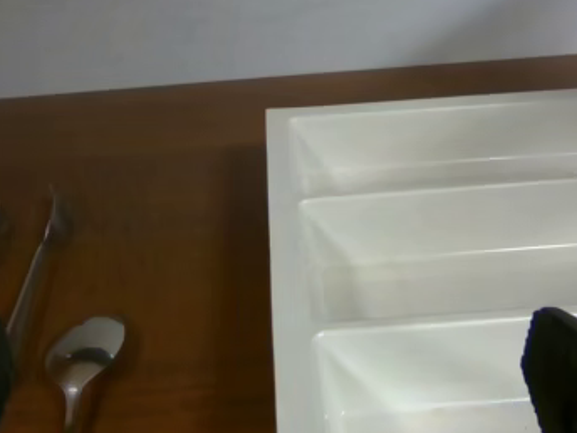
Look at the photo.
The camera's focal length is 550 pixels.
Query: How far does the hand have to reach forward to get level with the spoon near (86, 349), in millimeters? Return JSON.
Result: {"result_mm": 153}
Query: To get the tool pointing straight at the spoon near (86, 349), which way do I go and by how much, in millimeters? Return JSON. Count right and up as positive.
Result: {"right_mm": -104, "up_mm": -164}
